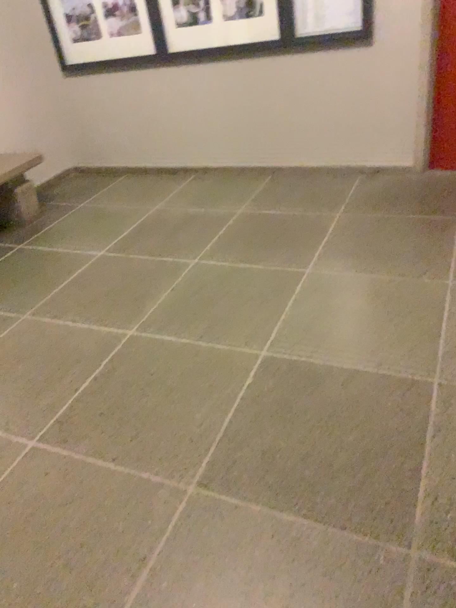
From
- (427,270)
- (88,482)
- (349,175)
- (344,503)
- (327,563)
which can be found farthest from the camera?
(349,175)

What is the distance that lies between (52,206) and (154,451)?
288 centimetres

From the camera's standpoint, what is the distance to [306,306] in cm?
239

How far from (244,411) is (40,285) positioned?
65.7 inches

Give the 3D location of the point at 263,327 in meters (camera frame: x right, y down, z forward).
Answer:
(0.17, 0.14, 2.30)

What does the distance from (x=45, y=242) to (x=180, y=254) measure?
43.6 inches

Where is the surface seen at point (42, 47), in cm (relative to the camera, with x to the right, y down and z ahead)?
(-152, -207, 416)

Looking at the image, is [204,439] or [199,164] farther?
[199,164]

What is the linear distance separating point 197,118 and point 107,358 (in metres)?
2.36

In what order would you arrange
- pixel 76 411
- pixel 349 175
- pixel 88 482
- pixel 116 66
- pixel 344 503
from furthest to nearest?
pixel 116 66 → pixel 349 175 → pixel 76 411 → pixel 88 482 → pixel 344 503

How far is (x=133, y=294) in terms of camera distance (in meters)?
2.70

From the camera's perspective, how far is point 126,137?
4254mm

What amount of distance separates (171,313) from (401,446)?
1.27 m

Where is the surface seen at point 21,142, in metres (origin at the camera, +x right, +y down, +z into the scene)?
(-1.72, -1.29, 4.20)

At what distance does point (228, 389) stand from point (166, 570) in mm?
723

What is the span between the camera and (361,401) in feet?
6.00

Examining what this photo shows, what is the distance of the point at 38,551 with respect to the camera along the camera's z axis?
1.52 m

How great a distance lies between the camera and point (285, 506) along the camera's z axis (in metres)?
1.52

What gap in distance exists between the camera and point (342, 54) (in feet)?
10.7

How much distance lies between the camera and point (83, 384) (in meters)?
2.13

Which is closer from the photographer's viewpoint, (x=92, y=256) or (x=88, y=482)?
(x=88, y=482)

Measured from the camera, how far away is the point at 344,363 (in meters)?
2.02
